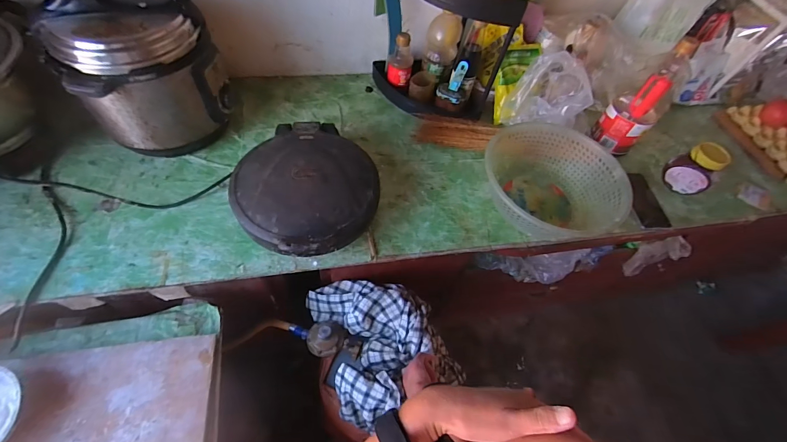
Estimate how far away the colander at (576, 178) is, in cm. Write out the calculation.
Edge pixels: (487, 179), (629, 180)
True span ≈ 31.5 cm
Apparent span = sqrt((629 - 487)^2 + (180 - 179)^2) = 142 px
Focal length ≈ 350 px
Distance from the camera = focal length * true span / apparent span = 350 * 31.5 / 142 = 77.6 cm
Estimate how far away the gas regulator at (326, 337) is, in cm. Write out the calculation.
Edge pixels: (305, 339), (345, 338)
True span ≈ 8.9 cm
Apparent span = sqrt((345 - 305)^2 + (339 - 338)^2) = 40 px
Distance from the camera = focal length * true span / apparent span = 350 * 8.9 / 40 = 77.9 cm
